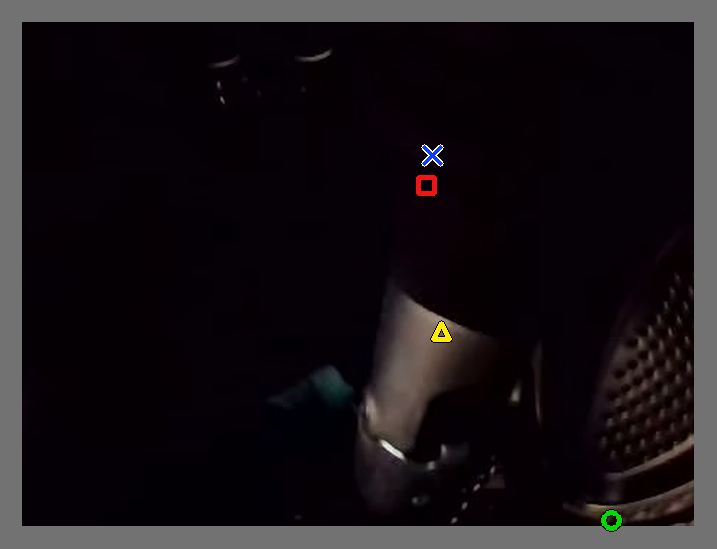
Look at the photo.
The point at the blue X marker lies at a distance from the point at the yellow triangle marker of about 1.3 inches.
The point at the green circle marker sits 3.7 inches from the camera.
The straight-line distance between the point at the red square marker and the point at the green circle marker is 3.1 inches.
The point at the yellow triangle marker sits 3.2 inches from the camera.
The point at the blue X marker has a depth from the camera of 3.1 inches.
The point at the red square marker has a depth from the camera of 3.3 inches.
